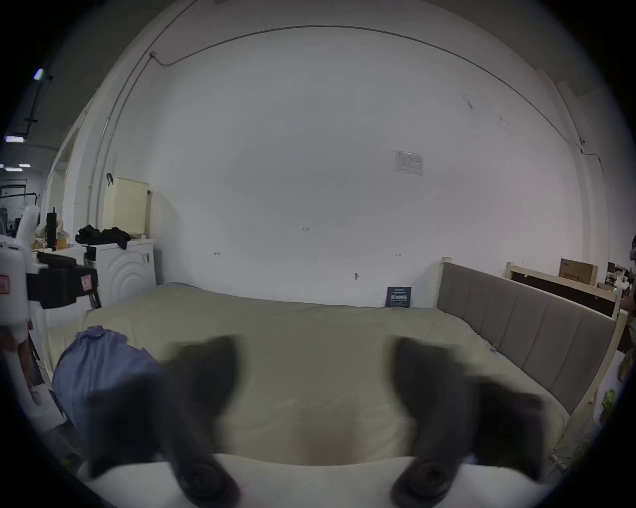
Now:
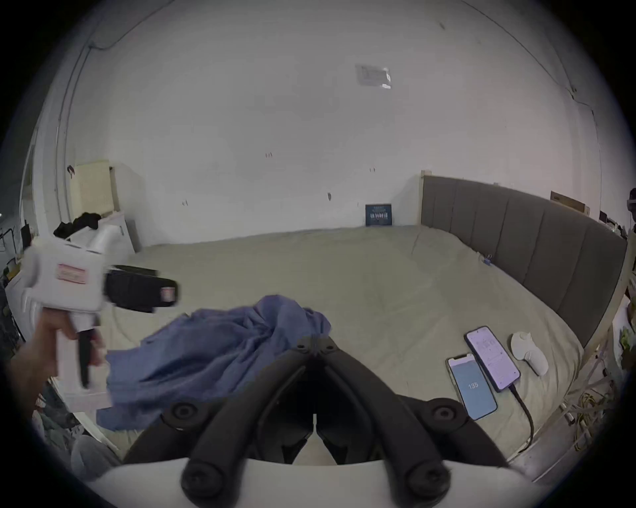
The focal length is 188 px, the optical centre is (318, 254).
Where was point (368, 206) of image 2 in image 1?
[389, 288]
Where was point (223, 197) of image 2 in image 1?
[255, 259]
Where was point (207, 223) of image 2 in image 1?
[235, 278]
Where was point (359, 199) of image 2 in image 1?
[382, 281]
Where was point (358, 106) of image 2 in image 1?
[392, 192]
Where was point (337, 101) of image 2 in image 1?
[374, 185]
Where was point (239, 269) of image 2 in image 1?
[269, 339]
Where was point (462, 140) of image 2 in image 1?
[481, 224]
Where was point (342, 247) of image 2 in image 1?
[365, 330]
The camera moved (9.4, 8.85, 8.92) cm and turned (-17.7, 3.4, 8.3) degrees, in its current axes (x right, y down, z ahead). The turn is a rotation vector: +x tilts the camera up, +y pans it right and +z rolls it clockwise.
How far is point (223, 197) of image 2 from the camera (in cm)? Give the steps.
In image 1: (255, 259)
Lens distortion: too large to triangulate
Depth by eye ≈ 105.8 cm
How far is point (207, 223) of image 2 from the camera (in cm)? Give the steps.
In image 1: (235, 278)
Lens distortion: too large to triangulate
Depth by eye ≈ 111.6 cm
